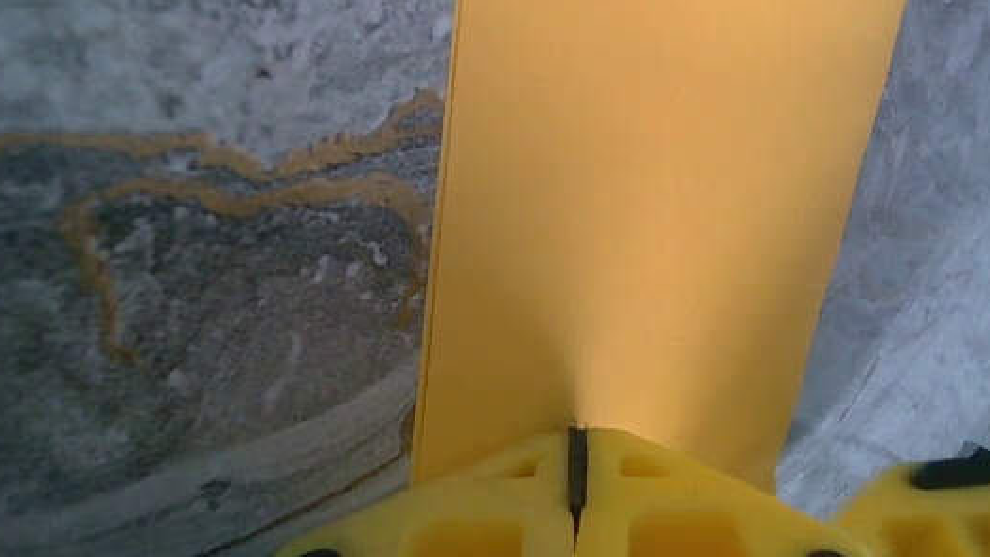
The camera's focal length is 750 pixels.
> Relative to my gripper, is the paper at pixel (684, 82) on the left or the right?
Right
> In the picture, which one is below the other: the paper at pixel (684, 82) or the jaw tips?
The jaw tips
